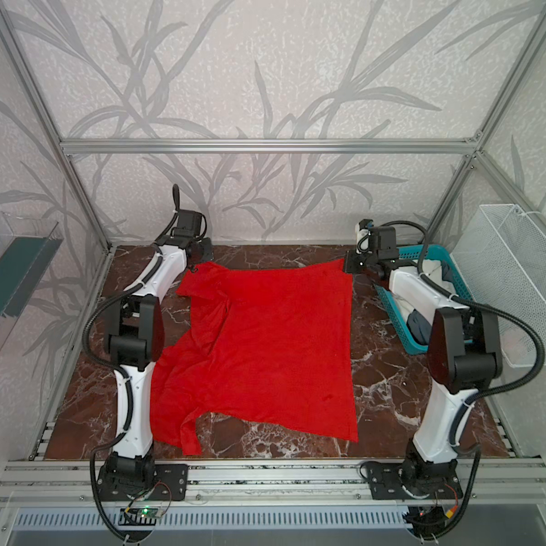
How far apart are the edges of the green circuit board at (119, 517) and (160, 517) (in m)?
0.09
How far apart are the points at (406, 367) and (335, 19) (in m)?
0.89
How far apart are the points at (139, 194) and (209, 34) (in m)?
0.53
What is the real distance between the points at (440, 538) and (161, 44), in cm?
125.2
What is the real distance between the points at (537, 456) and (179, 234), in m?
1.01
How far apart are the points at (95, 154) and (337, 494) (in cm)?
110.7
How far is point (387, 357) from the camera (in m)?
0.96
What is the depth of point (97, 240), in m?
1.23
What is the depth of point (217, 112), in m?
0.92
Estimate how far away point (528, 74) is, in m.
0.81
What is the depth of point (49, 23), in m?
0.76
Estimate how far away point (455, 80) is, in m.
0.86
